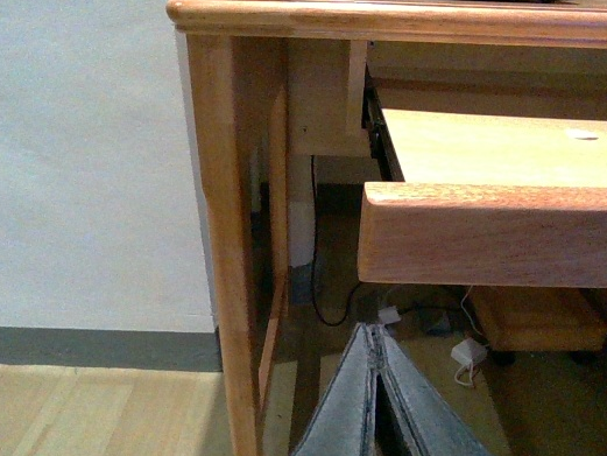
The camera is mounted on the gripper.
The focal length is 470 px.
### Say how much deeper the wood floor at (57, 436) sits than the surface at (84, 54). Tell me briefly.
Depth difference is 18.4 centimeters.

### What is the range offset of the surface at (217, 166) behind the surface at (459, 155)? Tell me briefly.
Around 12.8 centimeters deeper.

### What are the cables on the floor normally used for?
Cables like these are normally used to carry power or signals to electrical devices.

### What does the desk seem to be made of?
The desk seems to be made of wood.

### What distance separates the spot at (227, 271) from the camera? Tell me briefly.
Roughly 50.8 centimeters.

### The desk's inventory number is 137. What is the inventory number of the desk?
The desk's inventory number is 137.

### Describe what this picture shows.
A brown desk with a pulled-out tray stands by a pale wall, with cables and white plugs or adapters on the floor beneath it and a dark gripper pointing in from the bottom.

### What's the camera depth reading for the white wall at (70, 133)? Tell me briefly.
Around 74.6 centimeters.

